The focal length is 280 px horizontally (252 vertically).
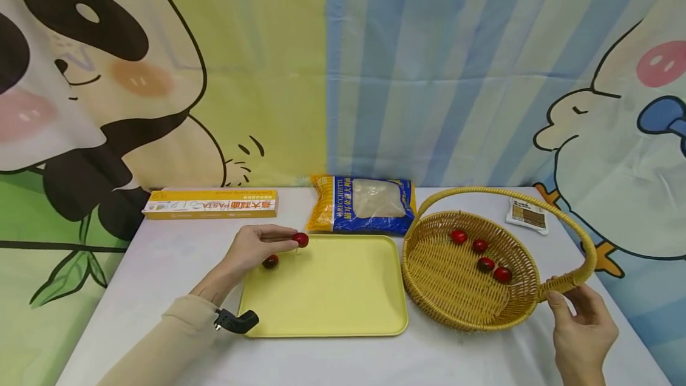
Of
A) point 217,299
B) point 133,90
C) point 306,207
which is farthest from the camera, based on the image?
point 306,207

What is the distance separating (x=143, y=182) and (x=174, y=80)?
0.327 meters

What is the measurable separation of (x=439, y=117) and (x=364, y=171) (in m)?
0.221

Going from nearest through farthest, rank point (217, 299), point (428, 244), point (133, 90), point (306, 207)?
point (217, 299) < point (133, 90) < point (428, 244) < point (306, 207)

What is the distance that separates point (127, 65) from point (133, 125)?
0.125 m

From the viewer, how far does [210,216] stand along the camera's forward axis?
644 millimetres

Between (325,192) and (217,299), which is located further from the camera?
(325,192)

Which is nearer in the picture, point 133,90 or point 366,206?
point 133,90

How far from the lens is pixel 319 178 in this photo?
710 mm

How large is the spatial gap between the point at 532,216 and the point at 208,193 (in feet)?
2.574

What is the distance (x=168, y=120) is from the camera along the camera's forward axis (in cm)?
55.1

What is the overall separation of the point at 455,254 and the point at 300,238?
0.338 metres

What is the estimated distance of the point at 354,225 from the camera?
626mm

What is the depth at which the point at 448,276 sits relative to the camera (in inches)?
22.91

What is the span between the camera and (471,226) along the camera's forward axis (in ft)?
2.022

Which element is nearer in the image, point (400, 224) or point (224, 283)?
point (224, 283)

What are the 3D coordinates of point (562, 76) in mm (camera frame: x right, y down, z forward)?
(434, -255, 548)

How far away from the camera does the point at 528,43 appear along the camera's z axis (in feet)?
1.649

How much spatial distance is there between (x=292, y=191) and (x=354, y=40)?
1.282 feet

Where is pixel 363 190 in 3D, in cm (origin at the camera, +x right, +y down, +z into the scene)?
(4.9, -0.7, 68.0)

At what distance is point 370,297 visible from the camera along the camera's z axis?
0.542 meters

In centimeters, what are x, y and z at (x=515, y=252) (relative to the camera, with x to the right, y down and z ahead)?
(35.0, 13.4, 57.1)

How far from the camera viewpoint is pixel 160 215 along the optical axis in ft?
2.079
